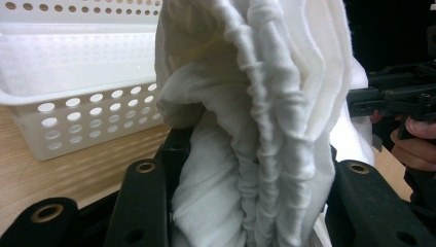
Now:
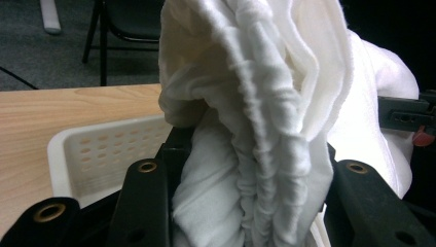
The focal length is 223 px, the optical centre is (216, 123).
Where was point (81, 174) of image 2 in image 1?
out of view
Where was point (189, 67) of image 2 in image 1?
moved
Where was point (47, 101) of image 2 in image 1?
out of view
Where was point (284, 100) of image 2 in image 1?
moved
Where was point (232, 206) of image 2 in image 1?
moved
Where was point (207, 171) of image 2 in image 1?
moved
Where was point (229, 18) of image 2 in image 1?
moved
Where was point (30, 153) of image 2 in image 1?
out of view
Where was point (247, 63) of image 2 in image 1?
moved
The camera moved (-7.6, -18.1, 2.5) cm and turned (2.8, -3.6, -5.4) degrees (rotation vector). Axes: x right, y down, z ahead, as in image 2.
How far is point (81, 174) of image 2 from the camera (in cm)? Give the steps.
In image 1: out of view, so can't triangulate
Depth ~ 23.0 cm
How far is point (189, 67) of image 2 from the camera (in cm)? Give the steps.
In image 1: it moved, so can't triangulate
Depth ~ 7.6 cm
